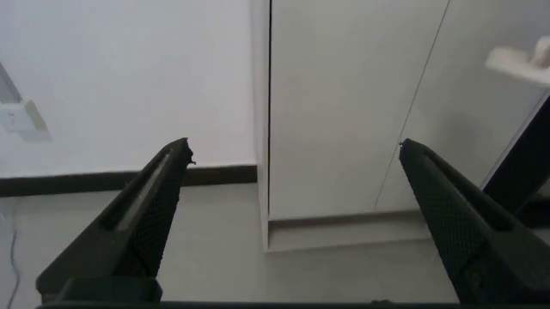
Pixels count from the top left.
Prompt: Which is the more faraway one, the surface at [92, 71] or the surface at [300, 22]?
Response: surface at [92, 71]

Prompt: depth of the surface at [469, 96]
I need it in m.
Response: 0.408

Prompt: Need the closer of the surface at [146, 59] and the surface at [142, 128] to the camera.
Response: surface at [146, 59]

